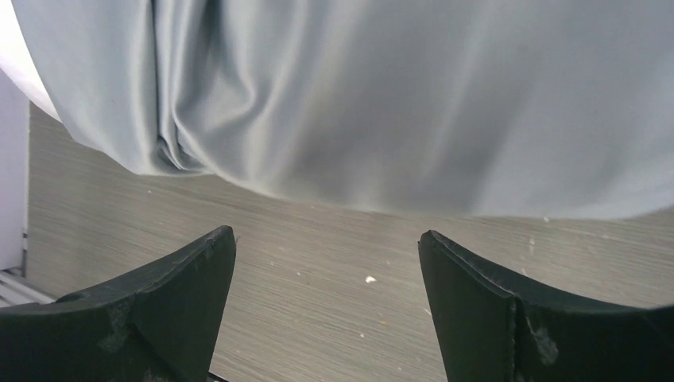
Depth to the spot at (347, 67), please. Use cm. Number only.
14.3
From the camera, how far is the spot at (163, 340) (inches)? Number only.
3.4
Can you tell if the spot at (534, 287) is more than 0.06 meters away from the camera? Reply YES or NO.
YES
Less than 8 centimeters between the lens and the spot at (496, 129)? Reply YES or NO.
NO
